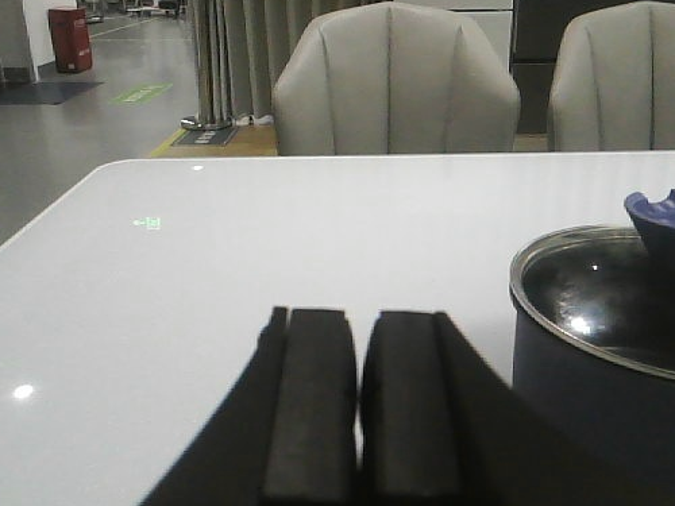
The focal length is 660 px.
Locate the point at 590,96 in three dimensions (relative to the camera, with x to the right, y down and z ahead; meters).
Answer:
(0.491, -0.303, 1.248)

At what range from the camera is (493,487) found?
71mm

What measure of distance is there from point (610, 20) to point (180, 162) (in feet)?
2.990

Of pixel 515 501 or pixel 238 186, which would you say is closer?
pixel 515 501

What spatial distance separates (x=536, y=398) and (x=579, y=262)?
87mm

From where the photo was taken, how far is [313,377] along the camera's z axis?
95 mm

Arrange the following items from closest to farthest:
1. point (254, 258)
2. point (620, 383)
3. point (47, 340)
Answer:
point (620, 383) → point (47, 340) → point (254, 258)

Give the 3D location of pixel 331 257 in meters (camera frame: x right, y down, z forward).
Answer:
(-0.006, 0.004, 0.620)

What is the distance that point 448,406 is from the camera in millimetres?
91

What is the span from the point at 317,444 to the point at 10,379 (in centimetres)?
44.1

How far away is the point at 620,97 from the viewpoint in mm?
1285

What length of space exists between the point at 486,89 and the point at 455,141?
0.397 ft

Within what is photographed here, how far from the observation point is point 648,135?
1313 millimetres

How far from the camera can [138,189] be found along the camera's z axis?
2.617 ft

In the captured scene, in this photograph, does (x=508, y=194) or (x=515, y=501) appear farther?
(x=508, y=194)

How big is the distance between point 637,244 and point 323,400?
1.128ft

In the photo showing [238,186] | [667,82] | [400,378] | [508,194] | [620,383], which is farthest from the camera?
[667,82]

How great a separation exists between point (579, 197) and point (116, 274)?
19.46 inches

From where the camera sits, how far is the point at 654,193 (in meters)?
0.739

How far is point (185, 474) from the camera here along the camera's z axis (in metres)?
0.075

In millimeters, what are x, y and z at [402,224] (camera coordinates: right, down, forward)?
(68, -29, 682)

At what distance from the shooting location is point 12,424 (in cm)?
42.1

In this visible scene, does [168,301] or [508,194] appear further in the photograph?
[508,194]
